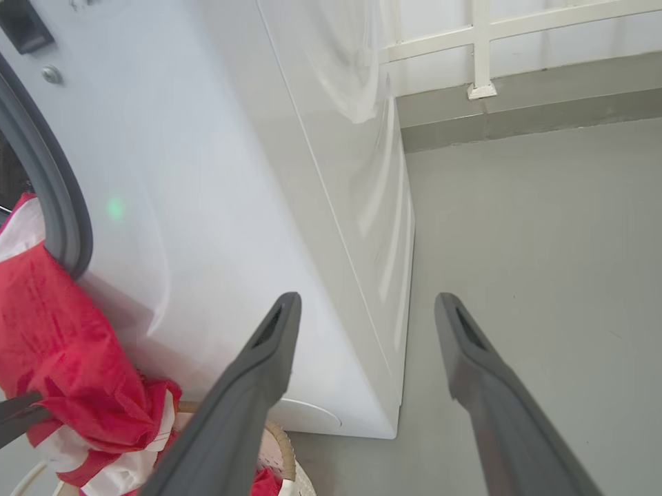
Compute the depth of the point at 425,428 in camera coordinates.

0.428 m.

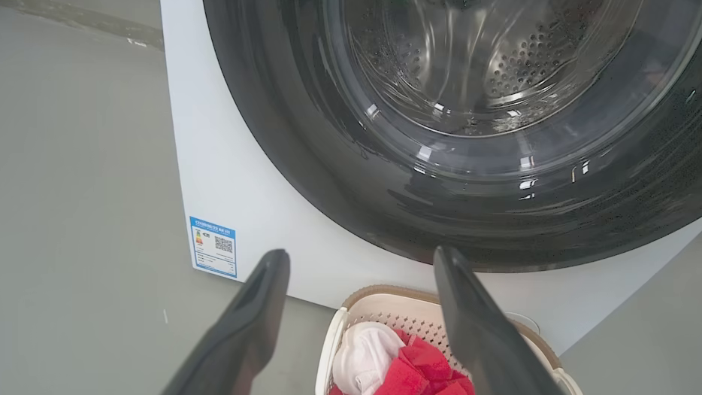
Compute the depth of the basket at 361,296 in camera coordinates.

0.495 m.

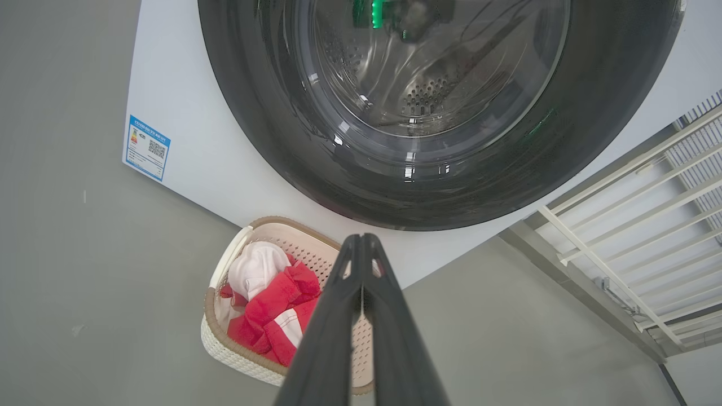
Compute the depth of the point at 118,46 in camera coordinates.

0.626 m.

